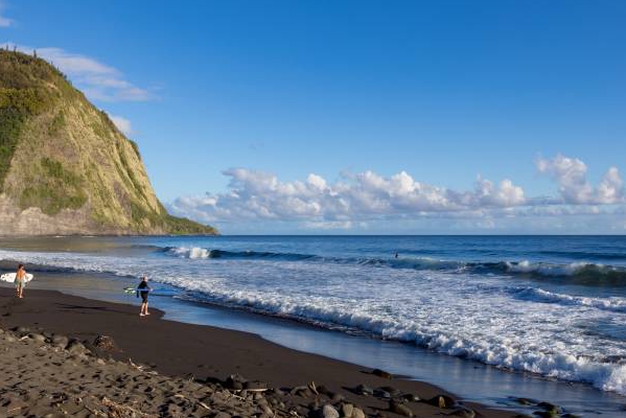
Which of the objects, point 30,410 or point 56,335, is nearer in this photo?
point 30,410

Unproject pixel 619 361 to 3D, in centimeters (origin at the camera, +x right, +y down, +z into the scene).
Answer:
(571, 284, 1084)

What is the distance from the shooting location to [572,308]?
1797 centimetres

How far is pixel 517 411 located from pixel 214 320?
9864 mm

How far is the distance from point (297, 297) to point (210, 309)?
3350 mm

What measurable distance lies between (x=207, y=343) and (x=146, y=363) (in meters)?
2.40

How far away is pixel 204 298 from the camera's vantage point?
2126 cm

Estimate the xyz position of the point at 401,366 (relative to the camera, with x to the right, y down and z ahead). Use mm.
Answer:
(1682, 2991, 10915)

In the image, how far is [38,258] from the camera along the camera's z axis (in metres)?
38.6

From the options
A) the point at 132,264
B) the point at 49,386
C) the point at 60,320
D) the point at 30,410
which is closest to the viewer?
the point at 30,410

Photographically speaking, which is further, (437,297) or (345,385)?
(437,297)

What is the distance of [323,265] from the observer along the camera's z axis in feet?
126

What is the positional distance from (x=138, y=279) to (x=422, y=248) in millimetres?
56430

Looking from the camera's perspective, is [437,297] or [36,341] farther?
[437,297]

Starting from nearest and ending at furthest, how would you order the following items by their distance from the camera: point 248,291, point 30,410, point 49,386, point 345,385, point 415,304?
point 30,410 < point 49,386 < point 345,385 < point 415,304 < point 248,291

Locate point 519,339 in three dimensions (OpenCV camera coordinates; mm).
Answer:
(4590, 2895, 12838)

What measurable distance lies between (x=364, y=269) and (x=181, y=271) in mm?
11183

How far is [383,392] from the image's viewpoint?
28.6ft

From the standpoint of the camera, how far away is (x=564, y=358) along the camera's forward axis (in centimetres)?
1067

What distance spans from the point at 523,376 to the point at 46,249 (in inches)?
2000

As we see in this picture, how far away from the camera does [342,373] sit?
32.9 ft

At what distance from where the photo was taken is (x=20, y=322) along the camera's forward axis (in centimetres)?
1417

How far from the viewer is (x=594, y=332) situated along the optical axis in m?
13.8
